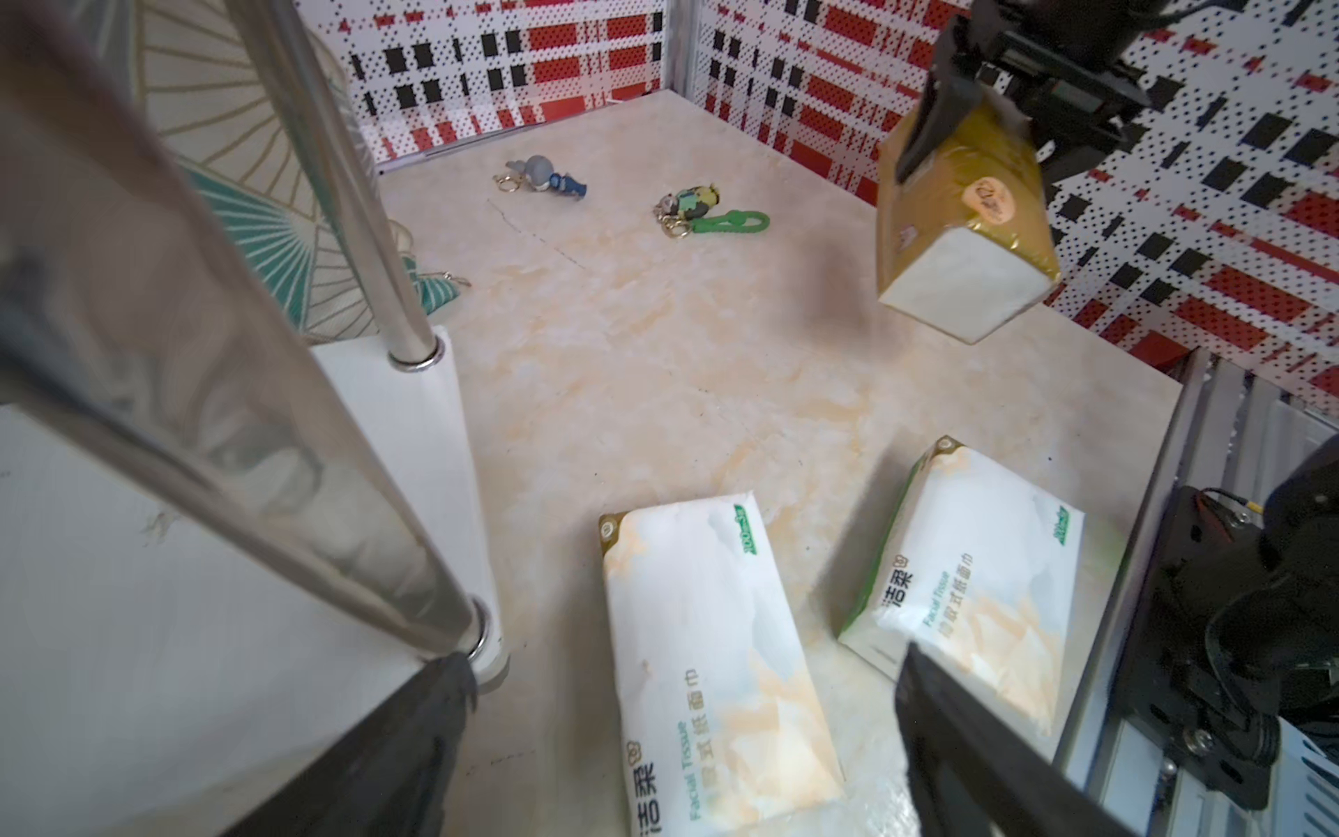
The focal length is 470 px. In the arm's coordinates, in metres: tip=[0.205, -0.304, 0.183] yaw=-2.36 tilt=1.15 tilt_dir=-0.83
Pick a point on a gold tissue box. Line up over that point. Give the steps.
Gold tissue box: at (964, 216)
Where the gripper would land: (645, 749)
Gap right in the picture ≈ 0.166 m
Gap up in the picture ≈ 0.228 m
Picture right, in the arm's axes = (cos(yaw), sin(yaw)) = (cos(-2.36), sin(-2.36)) = (-0.710, -0.704)
Picture up, in the arm's axes = (-sin(yaw), cos(yaw)) = (0.704, -0.710)
Move = gap right × picture right + gap up × picture up = 0.166 × (-0.710, -0.704) + 0.228 × (0.704, -0.710) = (0.043, -0.279) m
Goal = tip + move = (0.205, -0.304) + (0.043, -0.279) = (0.248, -0.583) m
Distance to move = √(0.043² + (-0.279)²) = 0.282 m
Lined up already (within 0.02 m)? 0.282 ≥ 0.02, so no
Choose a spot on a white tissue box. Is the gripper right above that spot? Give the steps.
White tissue box: at (710, 652)
Where the gripper would land: (645, 749)
Gap right in the picture ≈ 0.027 m
Gap up in the picture ≈ 0.033 m
Picture right, in the arm's axes = (cos(yaw), sin(yaw)) = (cos(-2.36), sin(-2.36)) = (-0.710, -0.704)
Picture up, in the arm's axes = (-sin(yaw), cos(yaw)) = (0.704, -0.710)
Move = gap right × picture right + gap up × picture up = 0.027 × (-0.710, -0.704) + 0.033 × (0.704, -0.710) = (0.004, -0.042) m
Goal = tip + move = (0.205, -0.304) + (0.004, -0.042) = (0.209, -0.346) m
Distance to move = √(0.004² + (-0.042)²) = 0.042 m
Lined up (within 0.02 m)? 0.042 ≥ 0.02, so no
